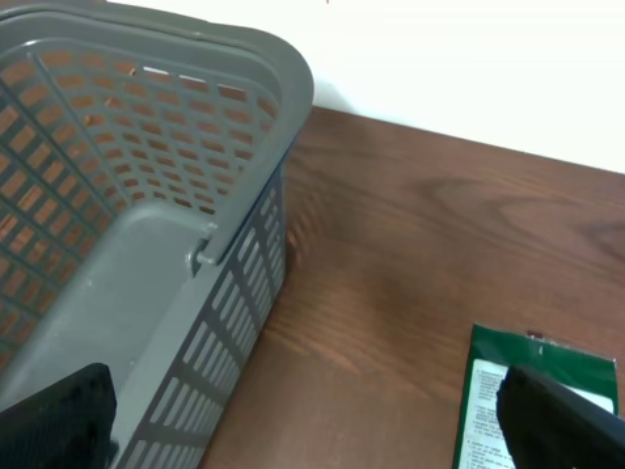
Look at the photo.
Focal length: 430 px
In a left-right flipped copy of this image, is the gripper to the right or left of the green packet at [582, 371]?
(A) left
(B) right

(B)

Of the two sideways gaps around the grey plastic basket at [93, 123], is the gap to the left border the larger one?
(A) yes
(B) no

(B)

If the robot turned its wrist camera as little as possible so that the green packet at [582, 371] ended up dead centre, would it turn left or right?
(A) right
(B) left

(A)

